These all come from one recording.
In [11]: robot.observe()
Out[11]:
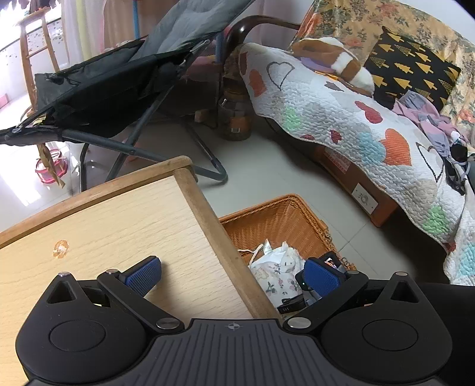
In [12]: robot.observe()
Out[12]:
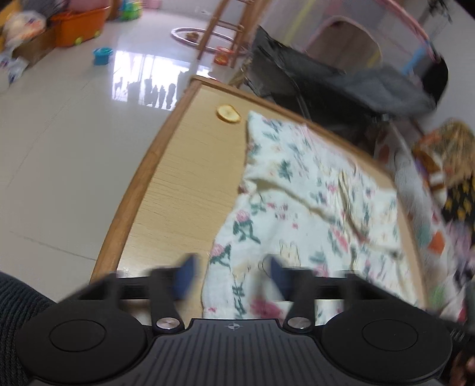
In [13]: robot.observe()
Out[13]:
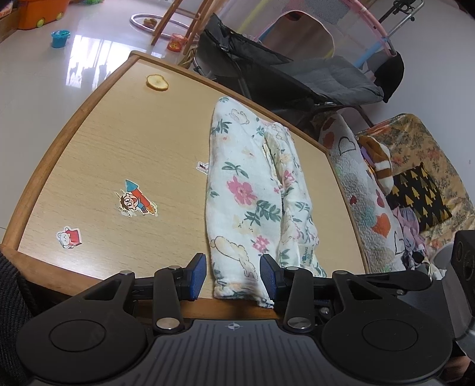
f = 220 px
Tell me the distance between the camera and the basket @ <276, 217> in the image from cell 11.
about 24.5 in
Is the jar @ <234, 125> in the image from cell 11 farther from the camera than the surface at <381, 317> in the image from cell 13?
yes
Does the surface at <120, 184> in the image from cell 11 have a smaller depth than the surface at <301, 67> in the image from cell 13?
yes
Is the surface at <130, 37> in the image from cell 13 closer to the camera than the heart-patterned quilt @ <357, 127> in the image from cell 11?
no
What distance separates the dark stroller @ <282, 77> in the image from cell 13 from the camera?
about 26.5 in
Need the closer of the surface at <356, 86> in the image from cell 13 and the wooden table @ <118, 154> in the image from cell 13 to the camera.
the wooden table @ <118, 154> in the image from cell 13
